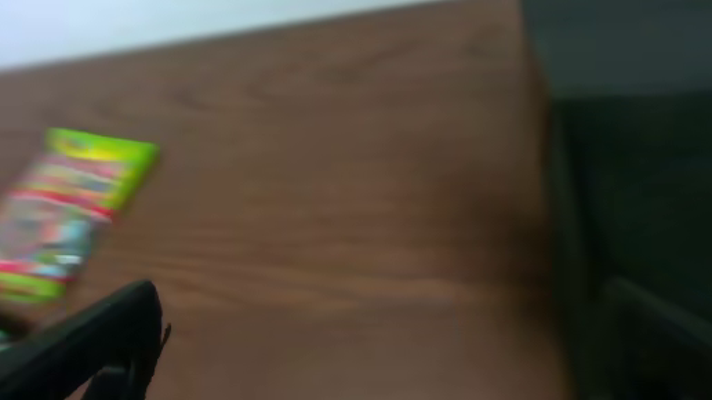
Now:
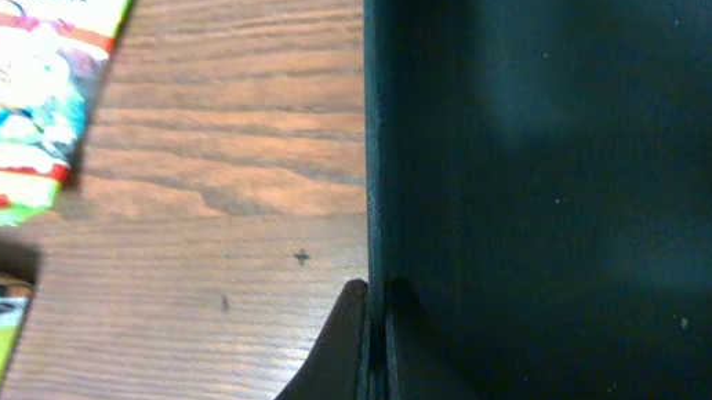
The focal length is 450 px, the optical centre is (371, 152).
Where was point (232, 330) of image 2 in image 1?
hidden
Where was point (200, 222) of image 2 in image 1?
hidden
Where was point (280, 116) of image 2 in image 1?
[183, 257]
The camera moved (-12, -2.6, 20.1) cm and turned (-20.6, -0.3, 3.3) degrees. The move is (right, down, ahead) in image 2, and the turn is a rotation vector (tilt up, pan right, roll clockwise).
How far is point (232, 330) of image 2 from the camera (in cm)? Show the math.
Same point in image 1: hidden, so can't triangulate
Depth by eye: about 17.9 cm
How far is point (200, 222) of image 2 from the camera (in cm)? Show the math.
Same point in image 1: hidden, so can't triangulate
Depth by eye: about 19.4 cm
